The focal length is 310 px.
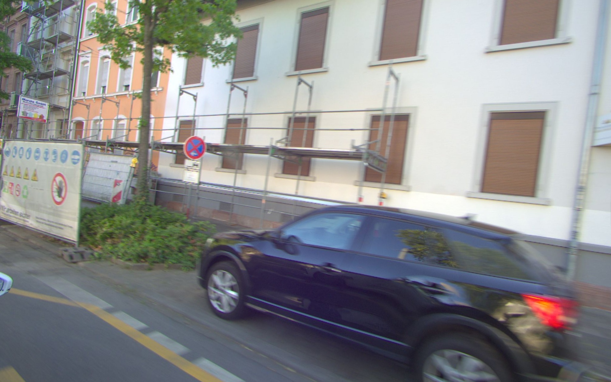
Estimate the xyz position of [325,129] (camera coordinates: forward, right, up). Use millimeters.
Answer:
(9317, 556, 2014)

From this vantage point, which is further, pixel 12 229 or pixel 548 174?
pixel 12 229

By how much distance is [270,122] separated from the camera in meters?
10.5

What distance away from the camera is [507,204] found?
6.82 m

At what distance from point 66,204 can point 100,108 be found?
1057 centimetres

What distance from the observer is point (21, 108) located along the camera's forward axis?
20461 mm

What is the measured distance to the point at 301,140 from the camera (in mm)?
9757

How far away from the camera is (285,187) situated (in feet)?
32.9

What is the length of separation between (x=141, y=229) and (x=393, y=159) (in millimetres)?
6065

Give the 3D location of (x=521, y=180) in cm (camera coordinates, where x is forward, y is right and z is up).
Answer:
(672, 459, 39)

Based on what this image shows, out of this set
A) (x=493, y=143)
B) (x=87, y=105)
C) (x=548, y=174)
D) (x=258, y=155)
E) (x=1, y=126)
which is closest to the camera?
(x=548, y=174)

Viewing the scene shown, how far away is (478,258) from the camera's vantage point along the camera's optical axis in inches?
98.6

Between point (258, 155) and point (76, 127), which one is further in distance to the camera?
point (76, 127)

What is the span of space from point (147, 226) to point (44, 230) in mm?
2008

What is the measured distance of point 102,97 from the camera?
1429 centimetres

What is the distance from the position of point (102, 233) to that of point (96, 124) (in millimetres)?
14632

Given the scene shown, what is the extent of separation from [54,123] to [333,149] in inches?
703

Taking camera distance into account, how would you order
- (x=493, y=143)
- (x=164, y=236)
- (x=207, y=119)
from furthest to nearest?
(x=207, y=119), (x=493, y=143), (x=164, y=236)

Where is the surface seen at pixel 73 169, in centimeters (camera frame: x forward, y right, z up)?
(574, -427, 54)

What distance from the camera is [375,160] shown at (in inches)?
290

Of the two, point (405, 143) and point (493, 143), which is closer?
point (493, 143)

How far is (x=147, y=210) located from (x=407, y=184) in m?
6.13

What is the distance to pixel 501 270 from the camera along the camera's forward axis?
2368 mm
